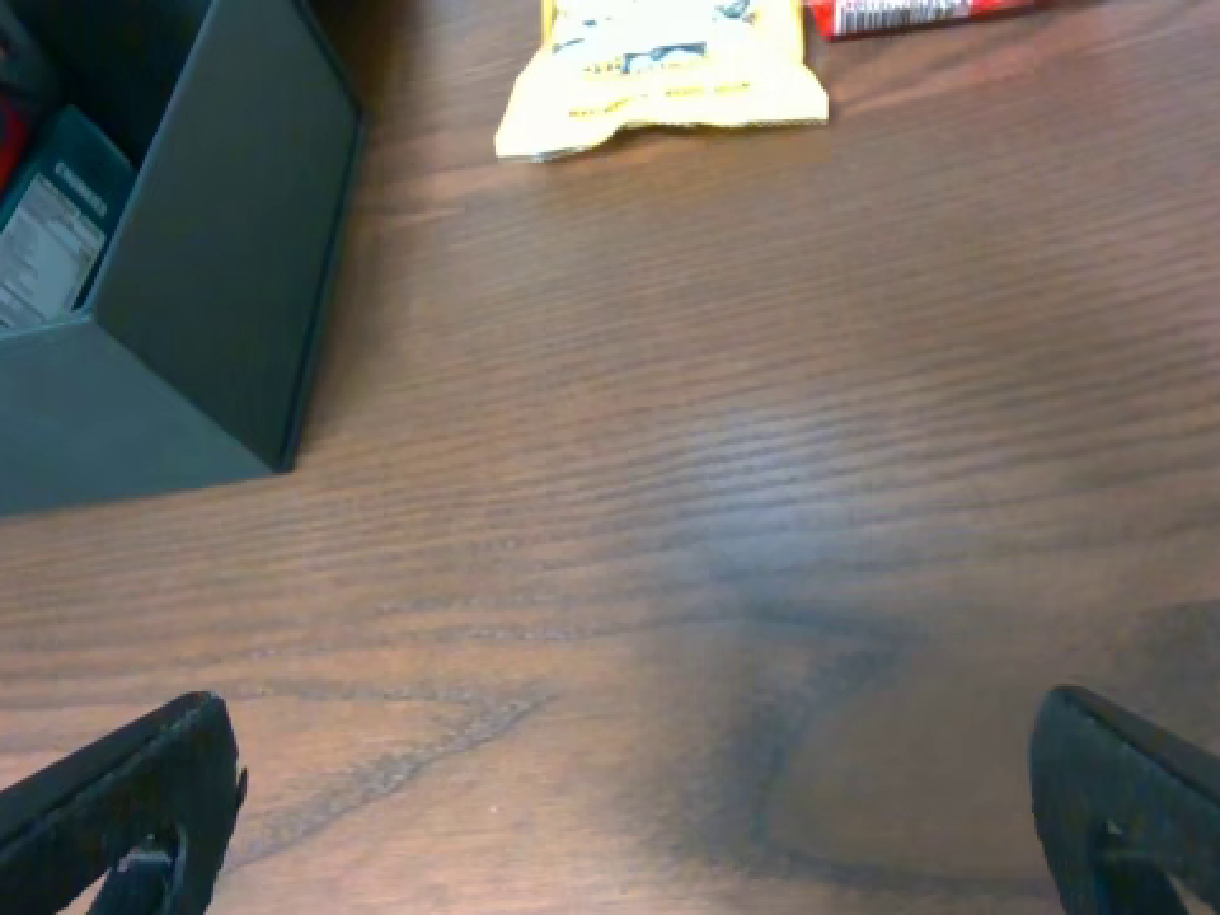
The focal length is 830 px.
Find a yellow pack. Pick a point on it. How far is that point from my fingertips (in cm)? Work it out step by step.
Where the fingertips would meet: pixel (618, 757), depth ≈ 9.5 cm
Yellow pack: pixel (664, 67), depth ≈ 27.3 cm
Ahead = object depth - fingertip depth = 27.3 - 9.5 = 17.8 cm
Right of the fingertips ≈ 1.5 cm
Down from the fingertips ≈ -16.3 cm
Total distance = sqrt(ahead^2 + right^2 + down^2) = sqrt(17.8^2 + 1.5^2 + (-16.3)^2) = 24.2 cm
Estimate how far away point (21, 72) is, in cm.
28.9
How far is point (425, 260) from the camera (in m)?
0.288
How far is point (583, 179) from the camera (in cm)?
28.9
